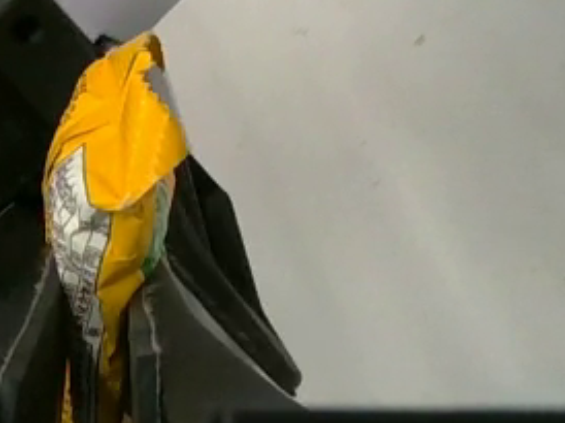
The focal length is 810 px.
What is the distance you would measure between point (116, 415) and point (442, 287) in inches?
15.36

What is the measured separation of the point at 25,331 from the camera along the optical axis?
0.096 metres

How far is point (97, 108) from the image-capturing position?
12.3cm

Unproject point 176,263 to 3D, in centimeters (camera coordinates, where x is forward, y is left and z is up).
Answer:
(20.0, 2.7, -1.3)

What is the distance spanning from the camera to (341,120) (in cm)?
59.4

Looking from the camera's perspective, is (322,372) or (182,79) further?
(182,79)

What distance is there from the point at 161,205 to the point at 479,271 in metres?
0.390

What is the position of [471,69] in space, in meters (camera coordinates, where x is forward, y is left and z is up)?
(0.539, -0.118, 0.091)

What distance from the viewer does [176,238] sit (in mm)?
204

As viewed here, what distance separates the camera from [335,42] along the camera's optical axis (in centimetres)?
62.5

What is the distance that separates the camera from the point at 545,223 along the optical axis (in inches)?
18.62

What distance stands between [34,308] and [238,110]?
57.2cm

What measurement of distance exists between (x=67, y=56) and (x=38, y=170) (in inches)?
1.56

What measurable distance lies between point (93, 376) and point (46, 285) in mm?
17

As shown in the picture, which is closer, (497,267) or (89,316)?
(89,316)

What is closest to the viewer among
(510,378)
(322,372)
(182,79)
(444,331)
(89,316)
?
(89,316)

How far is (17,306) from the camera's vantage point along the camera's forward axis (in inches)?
4.14

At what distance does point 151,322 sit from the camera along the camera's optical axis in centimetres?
10.2

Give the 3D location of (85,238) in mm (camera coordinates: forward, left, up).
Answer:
(114, 28, -4)

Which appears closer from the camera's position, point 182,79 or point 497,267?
point 497,267

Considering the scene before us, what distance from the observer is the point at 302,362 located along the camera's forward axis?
0.540 m

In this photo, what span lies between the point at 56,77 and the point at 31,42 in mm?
11

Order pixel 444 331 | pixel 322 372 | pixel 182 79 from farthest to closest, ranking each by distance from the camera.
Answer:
pixel 182 79 → pixel 322 372 → pixel 444 331
